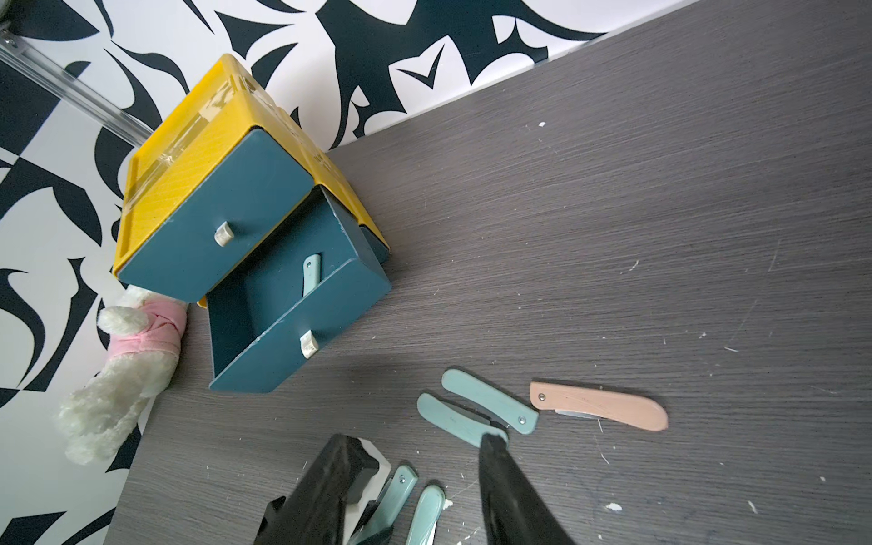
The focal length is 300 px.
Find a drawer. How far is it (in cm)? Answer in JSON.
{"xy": [259, 184], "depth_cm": 27.8}
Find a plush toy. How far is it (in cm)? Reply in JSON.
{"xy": [143, 324], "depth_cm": 50.2}
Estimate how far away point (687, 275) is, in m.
0.266
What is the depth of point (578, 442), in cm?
25.9
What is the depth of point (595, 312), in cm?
29.0
